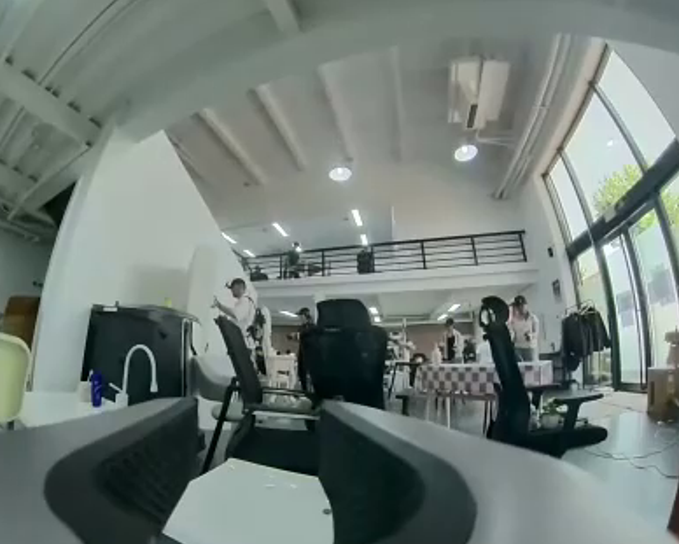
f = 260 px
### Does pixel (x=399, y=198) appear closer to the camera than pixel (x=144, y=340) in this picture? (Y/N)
N

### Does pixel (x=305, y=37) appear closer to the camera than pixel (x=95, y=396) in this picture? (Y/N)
N

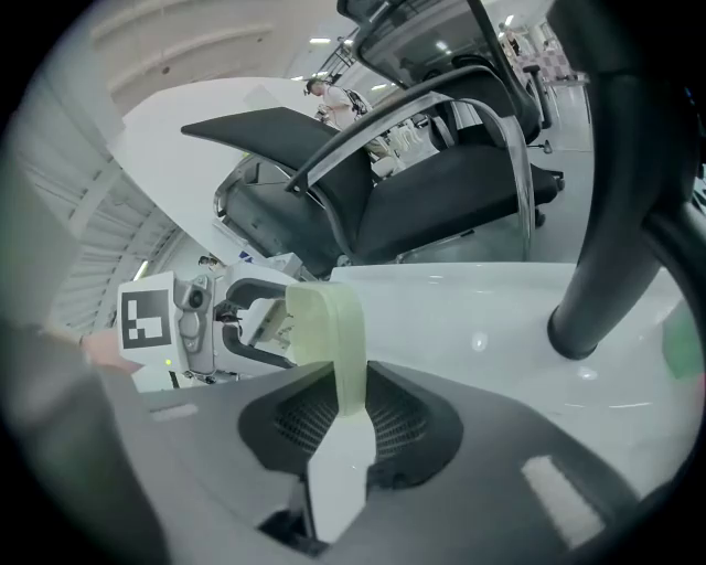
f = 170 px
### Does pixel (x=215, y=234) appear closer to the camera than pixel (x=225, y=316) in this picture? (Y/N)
N

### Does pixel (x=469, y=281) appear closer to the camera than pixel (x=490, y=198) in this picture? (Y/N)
Y

